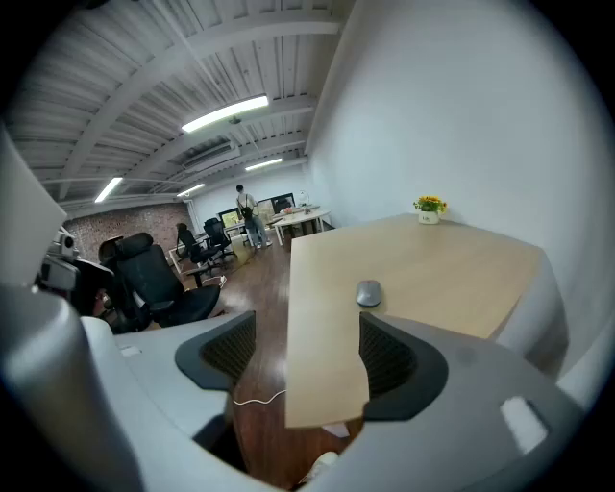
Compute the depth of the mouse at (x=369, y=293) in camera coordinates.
32.4cm

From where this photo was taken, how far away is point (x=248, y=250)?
409.0cm

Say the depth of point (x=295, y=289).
46.5cm

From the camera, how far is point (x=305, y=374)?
20.2cm

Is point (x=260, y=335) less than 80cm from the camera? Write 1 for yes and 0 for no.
0

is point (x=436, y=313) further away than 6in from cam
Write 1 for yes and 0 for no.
1

